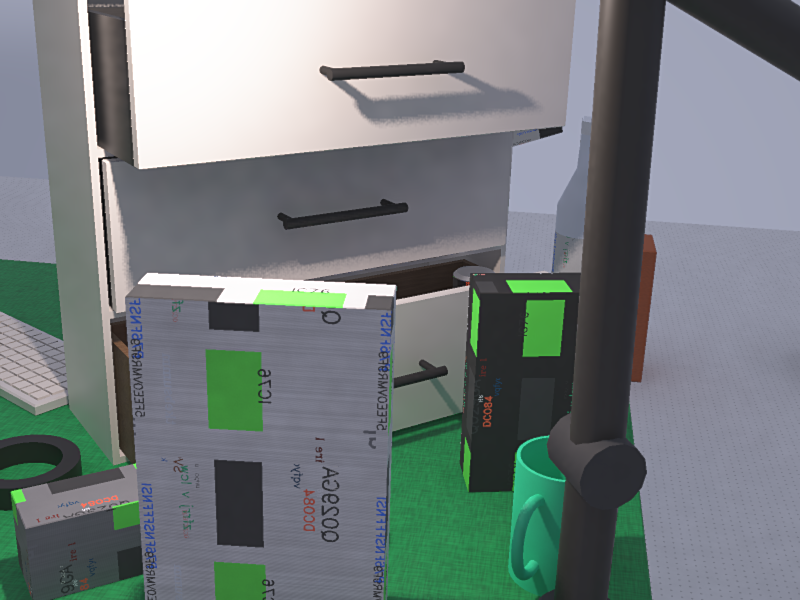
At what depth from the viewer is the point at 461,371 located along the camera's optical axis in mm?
1158

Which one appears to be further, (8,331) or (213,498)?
(8,331)

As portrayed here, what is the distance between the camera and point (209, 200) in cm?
101.6

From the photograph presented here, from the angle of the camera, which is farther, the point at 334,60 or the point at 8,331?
the point at 8,331

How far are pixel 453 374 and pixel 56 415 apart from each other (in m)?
0.45

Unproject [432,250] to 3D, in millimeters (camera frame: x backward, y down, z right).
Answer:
(-1192, -58, 38)

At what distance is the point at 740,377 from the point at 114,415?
9.808ft

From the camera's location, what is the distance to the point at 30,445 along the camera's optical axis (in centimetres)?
105.2

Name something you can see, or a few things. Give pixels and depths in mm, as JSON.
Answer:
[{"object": "box", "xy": [262, 436], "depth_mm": 760}]

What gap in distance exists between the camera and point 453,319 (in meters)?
1.13

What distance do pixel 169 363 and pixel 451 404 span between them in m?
0.48

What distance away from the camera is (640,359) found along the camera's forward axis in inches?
138.81

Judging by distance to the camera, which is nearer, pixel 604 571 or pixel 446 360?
pixel 604 571

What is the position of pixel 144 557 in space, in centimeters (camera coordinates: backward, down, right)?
(-80.4, 20.3, -20.1)

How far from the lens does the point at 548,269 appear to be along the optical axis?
4720 mm

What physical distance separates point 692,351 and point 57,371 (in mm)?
3013

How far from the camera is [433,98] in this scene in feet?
3.34

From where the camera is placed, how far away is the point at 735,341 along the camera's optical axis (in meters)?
3.95
